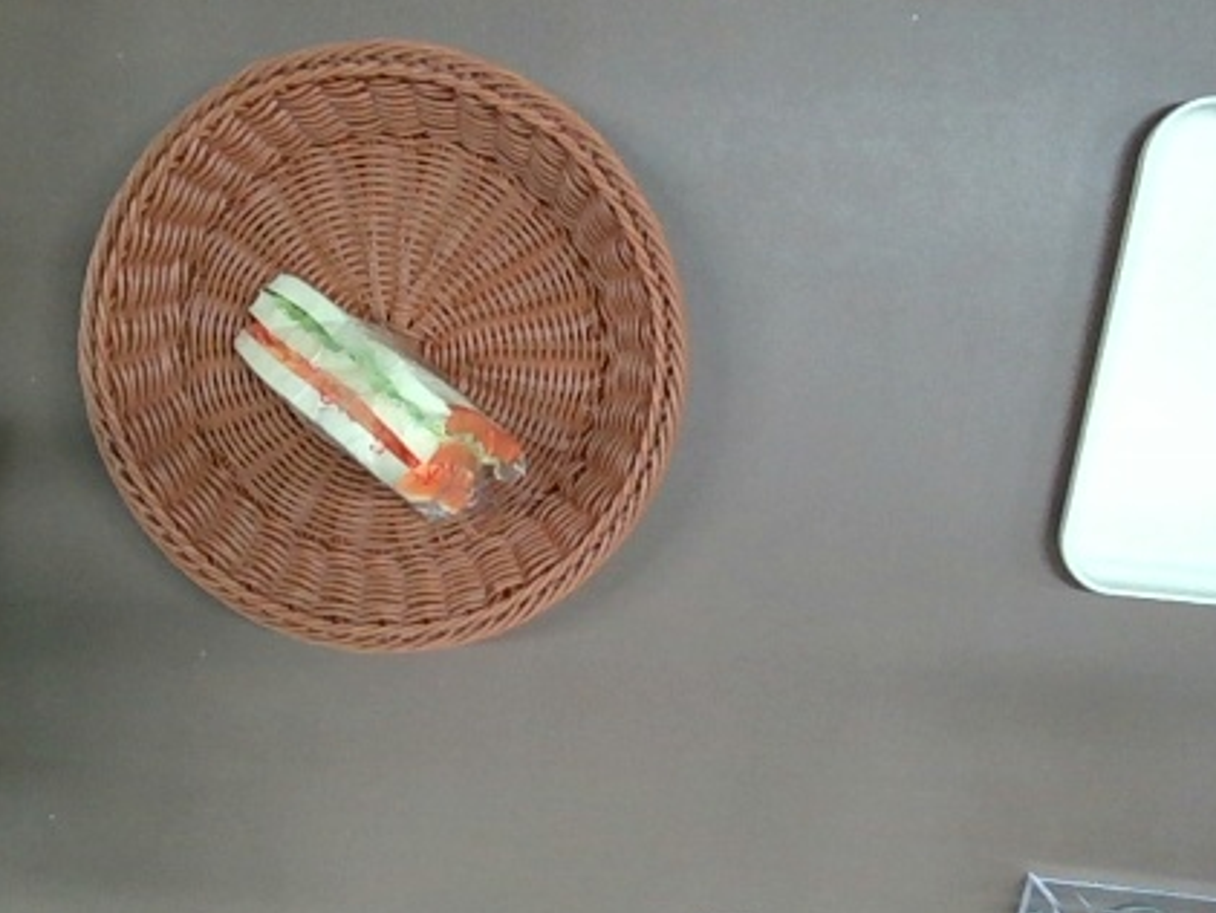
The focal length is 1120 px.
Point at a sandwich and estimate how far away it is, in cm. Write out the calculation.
Position in the image: (376, 394)
Edge pixels: (251, 304), (481, 488)
Apparent span = √((481 − 251)² + (488 − 304)²) = 295 px
True span ≈ 14.6 cm
Distance from the camera = focal length × true span ÷ apparent span = 1120 × 14.6 ÷ 295 = 55.4 cm
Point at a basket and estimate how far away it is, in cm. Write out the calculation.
Position in the image: (186, 284)
Edge pixels: (79, 348), (685, 348)
Apparent span = 685 − 79 = 606 px
True span ≈ 29.8 cm
Distance from the camera = focal length × true span ÷ apparent span = 1120 × 29.8 ÷ 606 = 55.1 cm
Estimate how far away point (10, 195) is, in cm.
57.8
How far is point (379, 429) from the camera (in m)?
0.537
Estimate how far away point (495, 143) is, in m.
0.557
